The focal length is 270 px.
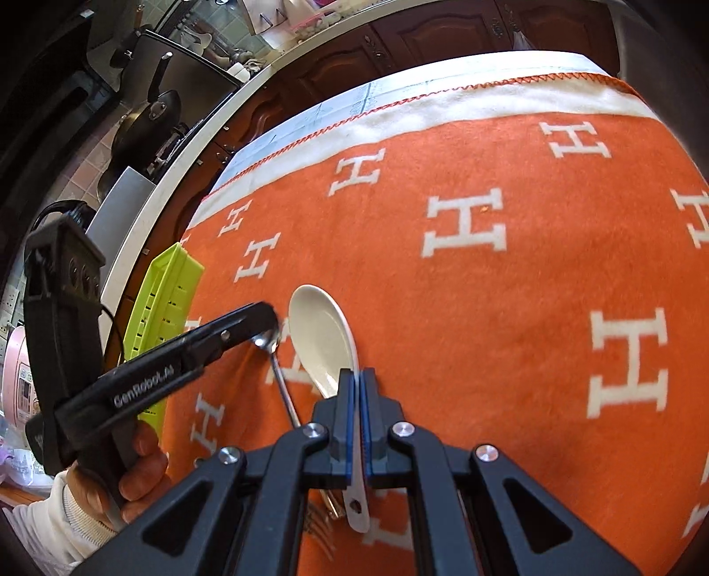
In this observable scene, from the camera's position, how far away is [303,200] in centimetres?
22.7

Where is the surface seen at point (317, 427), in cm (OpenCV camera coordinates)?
(-1.2, 3.9, 8.0)

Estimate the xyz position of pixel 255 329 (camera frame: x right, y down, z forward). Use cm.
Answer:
(-6.2, 1.5, 16.1)

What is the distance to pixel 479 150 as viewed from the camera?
0.489ft

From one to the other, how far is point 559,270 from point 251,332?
173mm

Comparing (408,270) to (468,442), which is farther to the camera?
(408,270)

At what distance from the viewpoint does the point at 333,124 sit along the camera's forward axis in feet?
0.896

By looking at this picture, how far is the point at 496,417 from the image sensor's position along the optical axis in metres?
0.093

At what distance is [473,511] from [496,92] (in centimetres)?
29.0

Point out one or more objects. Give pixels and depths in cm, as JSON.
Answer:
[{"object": "white ceramic soup spoon", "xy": [321, 339], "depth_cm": 13.7}, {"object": "fork", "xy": [321, 527], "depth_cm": 10.6}, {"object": "green basket", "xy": [163, 305], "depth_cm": 23.8}]

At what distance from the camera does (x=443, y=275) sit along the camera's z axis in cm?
13.1

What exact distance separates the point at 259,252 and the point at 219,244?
0.330 feet

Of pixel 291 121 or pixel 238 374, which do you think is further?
pixel 291 121

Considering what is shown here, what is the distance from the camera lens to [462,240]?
133 mm

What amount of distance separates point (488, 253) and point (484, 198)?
0.126ft

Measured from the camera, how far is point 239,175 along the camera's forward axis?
0.366 meters

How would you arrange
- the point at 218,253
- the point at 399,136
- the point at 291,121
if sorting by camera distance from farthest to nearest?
the point at 291,121, the point at 218,253, the point at 399,136

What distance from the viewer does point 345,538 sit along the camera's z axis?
0.322 ft
